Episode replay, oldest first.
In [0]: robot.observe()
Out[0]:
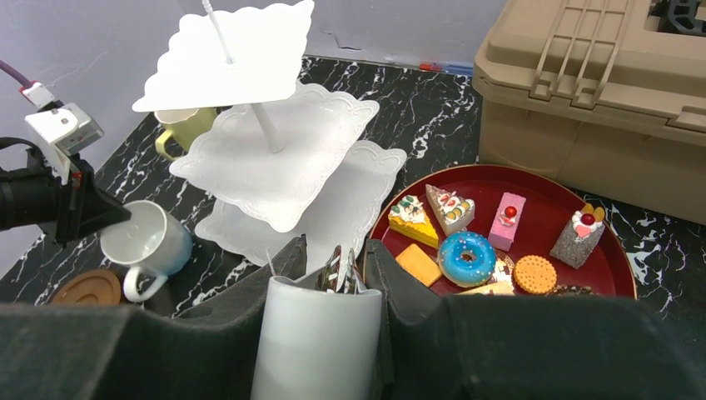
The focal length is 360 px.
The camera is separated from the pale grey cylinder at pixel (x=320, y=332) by 7.7cm.
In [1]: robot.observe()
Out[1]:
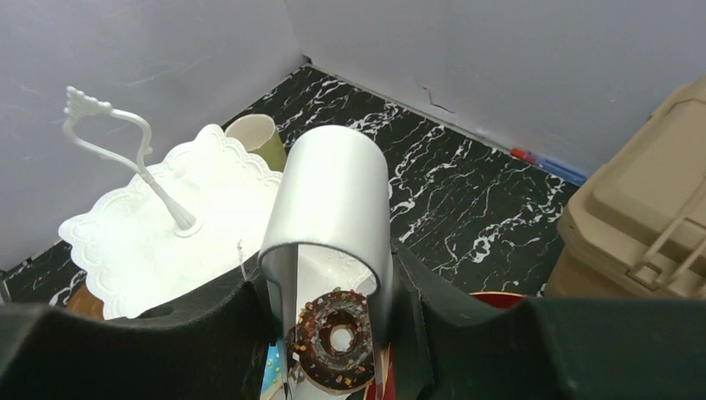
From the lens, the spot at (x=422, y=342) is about 7.4cm away.
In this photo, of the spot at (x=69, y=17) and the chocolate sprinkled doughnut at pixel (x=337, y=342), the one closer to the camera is the chocolate sprinkled doughnut at pixel (x=337, y=342).
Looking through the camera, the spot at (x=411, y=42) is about 63.2cm away.
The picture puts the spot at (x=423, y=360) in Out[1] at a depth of 7.3cm.
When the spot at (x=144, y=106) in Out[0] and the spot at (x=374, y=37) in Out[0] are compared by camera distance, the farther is the spot at (x=374, y=37) in Out[0].
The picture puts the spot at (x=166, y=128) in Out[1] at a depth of 72.8cm.
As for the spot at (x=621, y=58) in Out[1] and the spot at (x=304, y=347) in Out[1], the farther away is the spot at (x=621, y=58) in Out[1].
